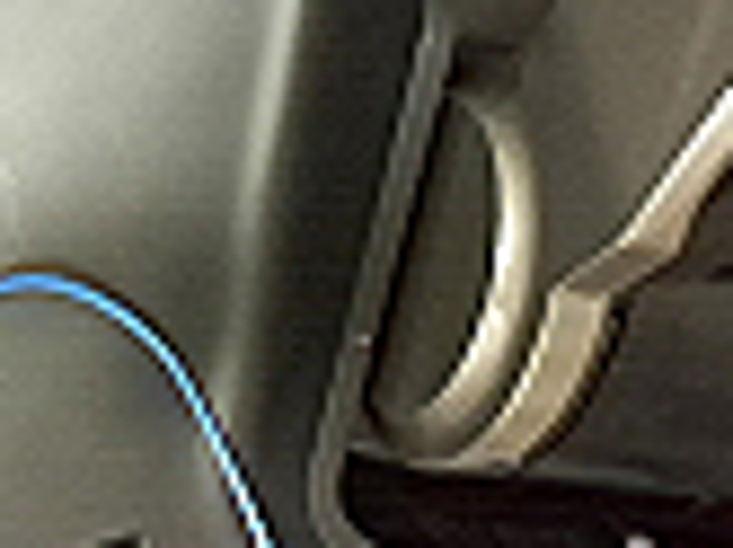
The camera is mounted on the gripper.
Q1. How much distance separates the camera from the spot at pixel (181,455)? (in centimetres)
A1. 26 centimeters

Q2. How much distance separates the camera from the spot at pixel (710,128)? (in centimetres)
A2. 16 centimeters

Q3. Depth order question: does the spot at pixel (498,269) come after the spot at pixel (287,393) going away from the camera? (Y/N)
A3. N

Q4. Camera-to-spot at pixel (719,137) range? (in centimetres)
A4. 16 centimeters

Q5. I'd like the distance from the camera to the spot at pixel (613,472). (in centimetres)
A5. 24 centimeters

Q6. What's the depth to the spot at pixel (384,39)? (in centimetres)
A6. 24 centimeters

